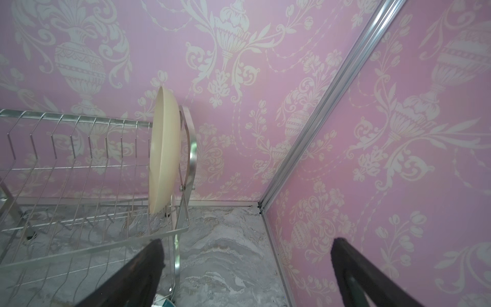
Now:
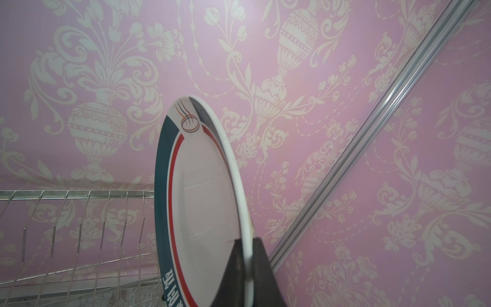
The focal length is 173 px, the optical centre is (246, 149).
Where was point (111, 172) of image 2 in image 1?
[102, 108]
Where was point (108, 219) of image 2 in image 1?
[111, 149]
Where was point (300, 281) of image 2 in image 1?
[285, 214]
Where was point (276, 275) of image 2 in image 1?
[268, 211]
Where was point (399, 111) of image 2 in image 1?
[387, 35]
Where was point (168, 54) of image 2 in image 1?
out of view
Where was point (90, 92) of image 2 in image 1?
[64, 32]
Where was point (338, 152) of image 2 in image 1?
[321, 90]
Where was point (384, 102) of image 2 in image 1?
[371, 26]
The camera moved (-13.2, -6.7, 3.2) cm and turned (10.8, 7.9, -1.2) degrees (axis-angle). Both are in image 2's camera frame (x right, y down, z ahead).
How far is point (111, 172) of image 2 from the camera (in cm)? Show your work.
Match in image 1: (102, 108)
Lens distortion: small
Corrected for the turn = (102, 108) rotated by (-10.8, -7.9, 1.2) degrees = (62, 135)
Shift in x = 62 - 111 = -49 px
Pixels from centre = 62 - 246 = -184 px
Depth = (focal length × move right - pixels from centre × move ahead) / shift = (173 × (-13.2) - (-184) × 3.2) / (-49) = (-2283.6 - (-588.8)) / (-49) = -1694.8 / (-49) = 34.6 cm
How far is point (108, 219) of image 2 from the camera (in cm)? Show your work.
Match in image 1: (111, 149)
Lens distortion: small
Corrected for the turn = (111, 149) rotated by (-10.8, -7.9, 1.2) degrees = (64, 181)
Shift in x = 64 - 108 = -44 px
Pixels from centre = 64 - 246 = -182 px
Depth = (focal length × move right - pixels from centre × move ahead) / shift = (173 × (-13.2) - (-182) × 3.2) / (-44) = (-2283.6 - (-582.4)) / (-44) = -1701.2 / (-44) = 38.7 cm
